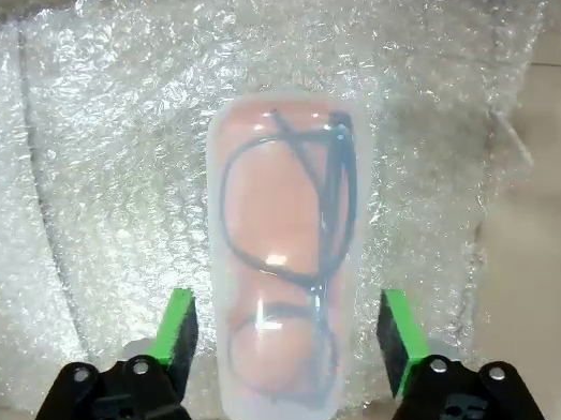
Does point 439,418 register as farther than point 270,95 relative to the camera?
No

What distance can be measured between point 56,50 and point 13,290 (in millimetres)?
129

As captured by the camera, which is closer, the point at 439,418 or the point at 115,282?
the point at 439,418

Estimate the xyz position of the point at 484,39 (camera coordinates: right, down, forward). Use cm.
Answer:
(8.9, -7.6, 14.4)

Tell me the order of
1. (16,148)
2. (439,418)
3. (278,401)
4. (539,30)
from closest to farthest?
1. (439,418)
2. (539,30)
3. (16,148)
4. (278,401)

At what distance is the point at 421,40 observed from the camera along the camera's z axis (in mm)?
150

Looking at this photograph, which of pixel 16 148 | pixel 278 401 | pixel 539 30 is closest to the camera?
pixel 539 30

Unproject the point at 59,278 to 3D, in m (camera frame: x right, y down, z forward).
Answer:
(-0.114, 0.035, 0.175)

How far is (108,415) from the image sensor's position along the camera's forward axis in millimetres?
88

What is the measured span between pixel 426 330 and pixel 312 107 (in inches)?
5.45

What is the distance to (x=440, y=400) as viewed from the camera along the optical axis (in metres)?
0.082

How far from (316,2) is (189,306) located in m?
0.126

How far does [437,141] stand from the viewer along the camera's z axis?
6.56 inches

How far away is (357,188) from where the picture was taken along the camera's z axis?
155 mm

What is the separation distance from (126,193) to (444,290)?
6.58 inches

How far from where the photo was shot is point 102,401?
0.086m

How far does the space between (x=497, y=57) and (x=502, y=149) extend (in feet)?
0.140

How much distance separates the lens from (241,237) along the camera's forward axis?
15.6 cm

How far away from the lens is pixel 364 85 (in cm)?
15.6

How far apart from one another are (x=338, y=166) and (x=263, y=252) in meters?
0.046

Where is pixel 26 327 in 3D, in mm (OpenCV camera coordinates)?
(-148, 67, 184)

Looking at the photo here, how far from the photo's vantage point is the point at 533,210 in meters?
0.141
